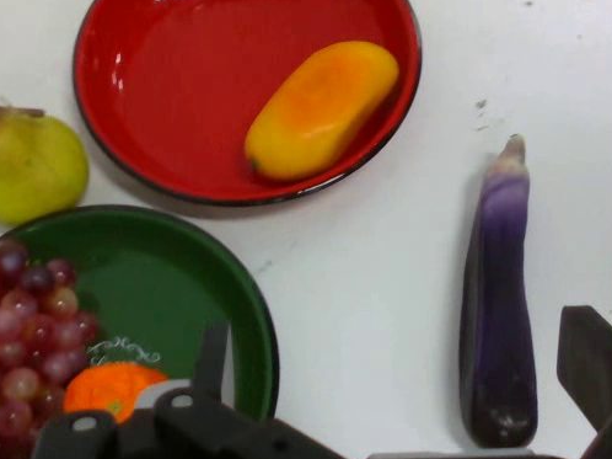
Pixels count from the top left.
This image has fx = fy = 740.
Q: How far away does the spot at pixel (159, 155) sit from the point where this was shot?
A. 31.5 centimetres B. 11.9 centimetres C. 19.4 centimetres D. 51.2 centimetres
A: D
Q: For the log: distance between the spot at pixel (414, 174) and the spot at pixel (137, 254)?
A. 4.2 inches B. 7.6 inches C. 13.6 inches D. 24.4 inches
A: B
